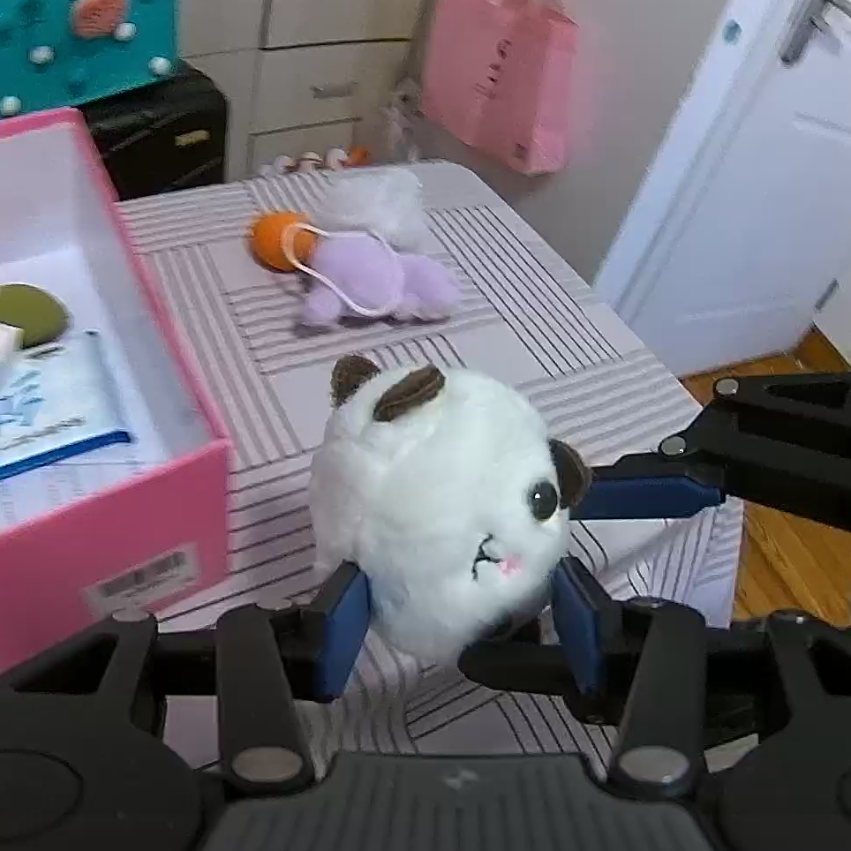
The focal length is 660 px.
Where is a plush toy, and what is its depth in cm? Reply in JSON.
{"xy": [442, 483], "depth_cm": 14.8}
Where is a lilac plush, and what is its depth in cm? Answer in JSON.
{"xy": [394, 283], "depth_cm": 41.5}
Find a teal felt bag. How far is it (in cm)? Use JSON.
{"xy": [70, 28], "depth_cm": 64.2}
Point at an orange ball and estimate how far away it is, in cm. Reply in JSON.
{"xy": [266, 236], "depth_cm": 42.5}
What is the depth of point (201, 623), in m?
0.277
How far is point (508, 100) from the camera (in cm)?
98.3
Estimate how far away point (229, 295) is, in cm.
41.9
